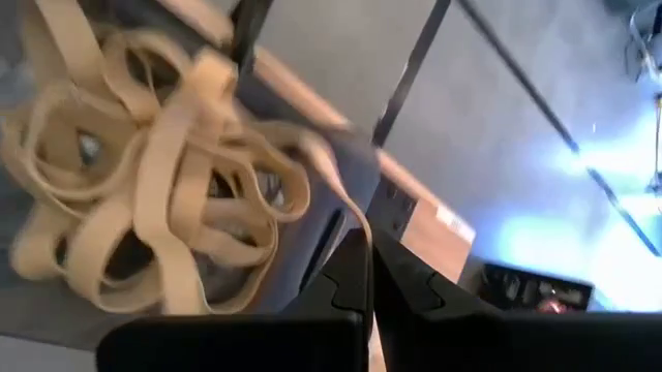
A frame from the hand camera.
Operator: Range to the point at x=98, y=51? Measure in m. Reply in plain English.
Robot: I'd say 0.153 m.
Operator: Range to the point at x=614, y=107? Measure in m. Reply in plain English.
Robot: I'd say 2.442 m.
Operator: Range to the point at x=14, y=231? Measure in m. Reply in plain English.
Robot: I'd say 0.163 m.
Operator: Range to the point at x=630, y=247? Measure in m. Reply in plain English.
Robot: I'd say 2.638 m.
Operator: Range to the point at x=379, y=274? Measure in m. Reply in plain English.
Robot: I'd say 0.085 m.
